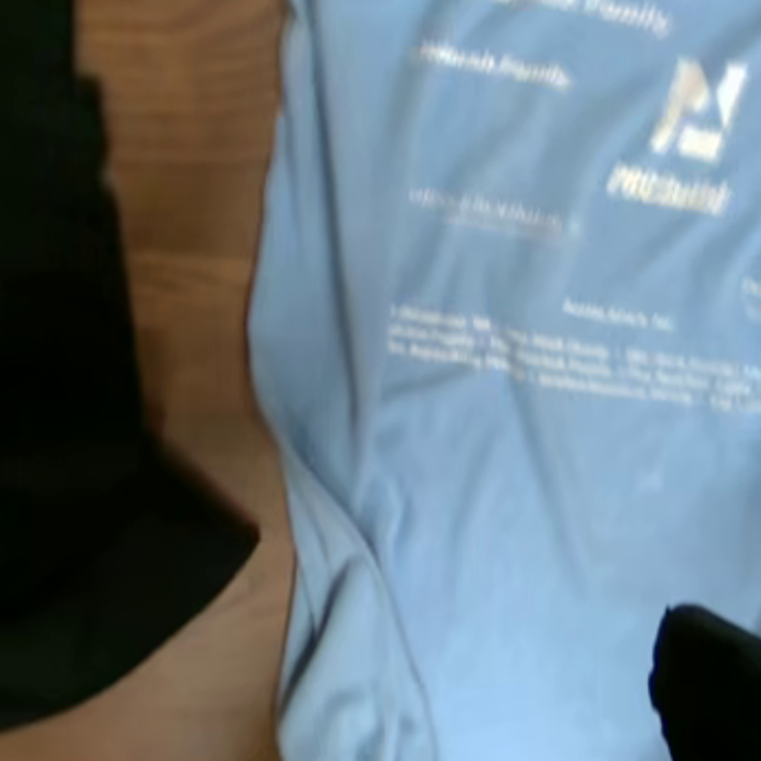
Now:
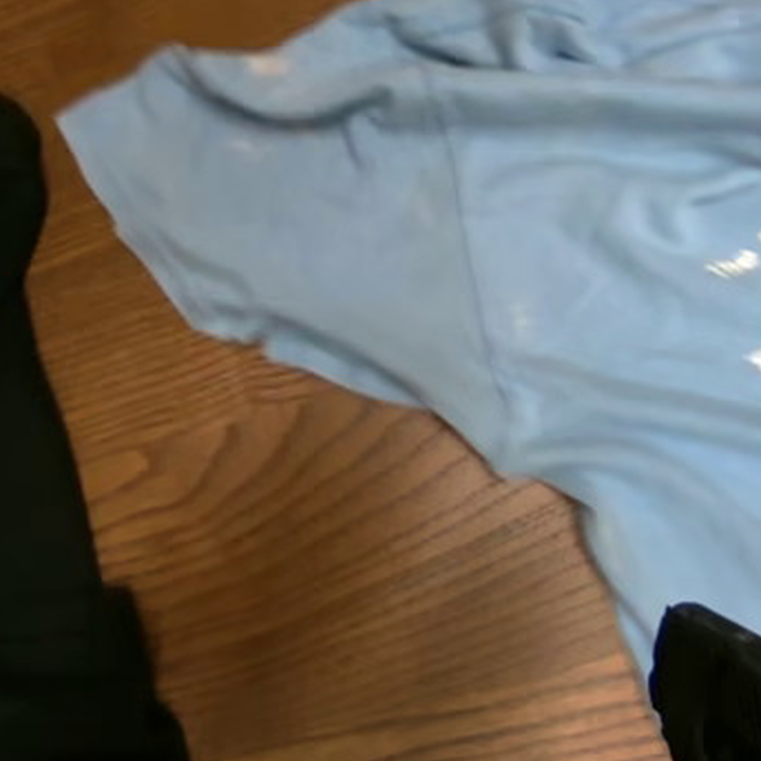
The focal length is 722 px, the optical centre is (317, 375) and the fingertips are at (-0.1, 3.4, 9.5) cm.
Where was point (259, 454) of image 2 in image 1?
[253, 8]
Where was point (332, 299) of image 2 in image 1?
out of view
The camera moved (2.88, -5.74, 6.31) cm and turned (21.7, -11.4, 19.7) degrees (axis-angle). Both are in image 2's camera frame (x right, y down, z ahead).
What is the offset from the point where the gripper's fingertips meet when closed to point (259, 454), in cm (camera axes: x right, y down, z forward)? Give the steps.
In image 1: (253, 8)
Lens distortion: small
Without the rotation = (253, 8) rotated by (-21.7, 11.4, -19.7) degrees = (332, 321)
Disparity in y = 321 − 454 = -133 px
Pixels from centre = 321 − 375 = -54 px
Depth = (focal length × move down − pixels from centre × move ahead) ÷ disparity = (722 × (-5.74) − (-54) × 6.31) ÷ (-133) = (-4144.28 − (-340.74)) ÷ (-133) = -3803.54 ÷ (-133) = 28.6 cm
Right of the camera = (x − centre x) × depth ÷ focal length = (259 − 317) × 28.6 ÷ 722 = -2.3 cm
Down from the camera = (y − centre y) × depth ÷ focal length = (454 − 375) × 28.6 ÷ 722 = 3.1 cm
Offset = (right, down, depth) − fingertips = (-2.3, 3.1, 28.6) − (-0.1, 3.4, 9.5) = (-2.2, -0.3, 19.1) cm
Would closing now pinch that exact spot? no
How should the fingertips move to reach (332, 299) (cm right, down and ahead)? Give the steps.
In image 1: out of view, so can't triangulate
Depth by eye ≈ 28.6 cm
Right of the camera = (x − centre x) × depth ÷ focal length = (332 − 317) × 28.6 ÷ 722 = 0.6 cm
Down from the camera = (y − centre y) × depth ÷ focal length = (299 − 375) × 28.6 ÷ 722 = -3.0 cm
Offset = (right, down, depth) − fingertips = (0.6, -3.0, 28.6) − (-0.1, 3.4, 9.5) = (0.7, -6.4, 19.1) cm
Would closing now pinch that exact spot? no
